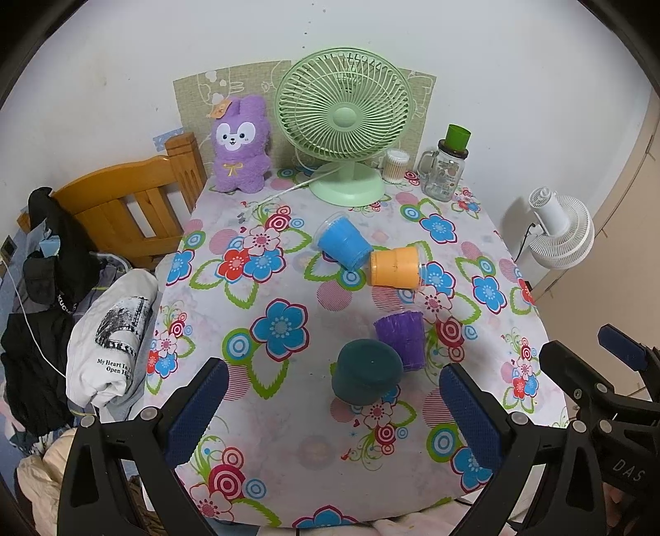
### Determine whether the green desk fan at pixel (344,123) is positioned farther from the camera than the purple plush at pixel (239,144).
no

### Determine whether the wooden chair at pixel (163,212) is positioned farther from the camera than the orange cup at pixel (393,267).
yes

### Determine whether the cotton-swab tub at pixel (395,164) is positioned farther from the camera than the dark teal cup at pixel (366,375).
yes

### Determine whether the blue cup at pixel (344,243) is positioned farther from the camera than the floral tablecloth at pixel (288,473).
yes

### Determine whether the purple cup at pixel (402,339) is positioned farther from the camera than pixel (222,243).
no

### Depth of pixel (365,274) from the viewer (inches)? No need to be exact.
17 inches

